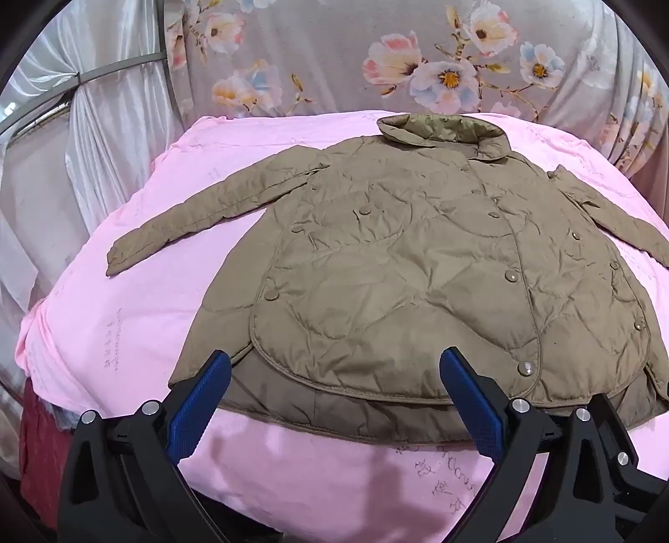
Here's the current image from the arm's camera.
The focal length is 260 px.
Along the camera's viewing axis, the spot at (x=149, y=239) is 31.9 centimetres out.
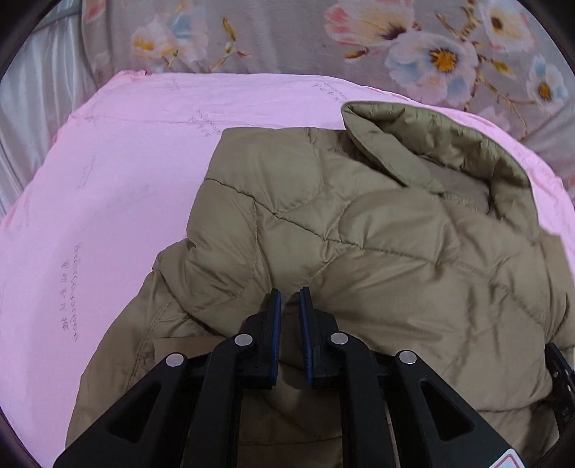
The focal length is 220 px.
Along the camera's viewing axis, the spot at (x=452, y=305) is 9.8 centimetres out.
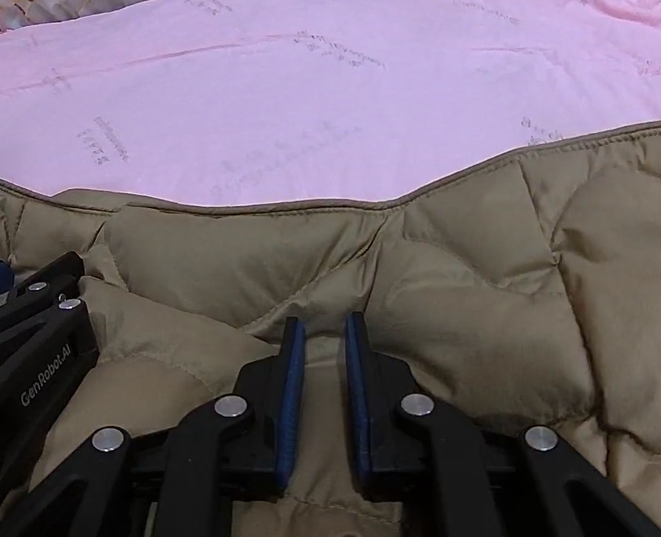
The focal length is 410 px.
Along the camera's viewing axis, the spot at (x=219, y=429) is 7.0 centimetres out.
